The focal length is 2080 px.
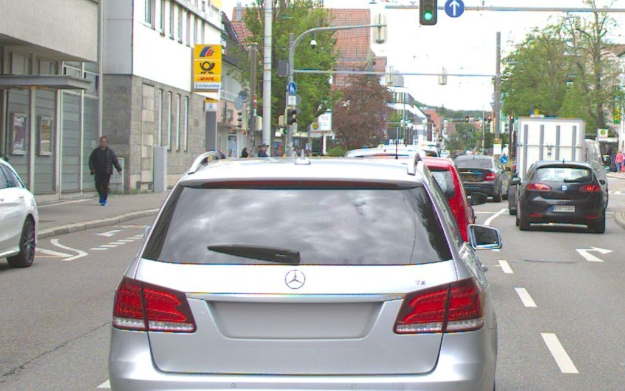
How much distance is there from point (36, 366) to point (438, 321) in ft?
20.4

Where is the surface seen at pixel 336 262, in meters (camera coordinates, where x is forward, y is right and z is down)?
(8.95, 0.10, 0.29)

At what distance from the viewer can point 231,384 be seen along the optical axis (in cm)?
900

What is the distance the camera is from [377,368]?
894 cm

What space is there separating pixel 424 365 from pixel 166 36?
184 ft

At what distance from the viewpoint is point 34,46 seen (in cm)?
4881

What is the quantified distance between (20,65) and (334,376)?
130ft

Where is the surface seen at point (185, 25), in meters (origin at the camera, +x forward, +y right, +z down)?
(68.87, -4.19, -5.58)

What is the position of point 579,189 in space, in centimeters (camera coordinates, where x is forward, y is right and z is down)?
(4110, 530, -12)

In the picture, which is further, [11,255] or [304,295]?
[11,255]

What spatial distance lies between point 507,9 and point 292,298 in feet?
163

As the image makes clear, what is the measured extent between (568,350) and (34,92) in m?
34.6

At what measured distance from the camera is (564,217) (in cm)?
4131

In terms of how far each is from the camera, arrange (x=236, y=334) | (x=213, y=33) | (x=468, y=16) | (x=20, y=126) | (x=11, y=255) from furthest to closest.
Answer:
(x=213, y=33)
(x=468, y=16)
(x=20, y=126)
(x=11, y=255)
(x=236, y=334)

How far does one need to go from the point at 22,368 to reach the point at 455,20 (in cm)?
4441

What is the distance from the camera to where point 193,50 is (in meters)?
71.0

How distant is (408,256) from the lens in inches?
355

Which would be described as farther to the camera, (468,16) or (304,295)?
(468,16)

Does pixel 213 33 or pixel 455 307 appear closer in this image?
pixel 455 307

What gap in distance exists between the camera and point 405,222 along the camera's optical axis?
9.00 metres

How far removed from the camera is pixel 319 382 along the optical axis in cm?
895

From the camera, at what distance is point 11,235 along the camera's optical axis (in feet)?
83.7

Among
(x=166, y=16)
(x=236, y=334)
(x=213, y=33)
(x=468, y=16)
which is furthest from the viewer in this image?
(x=213, y=33)
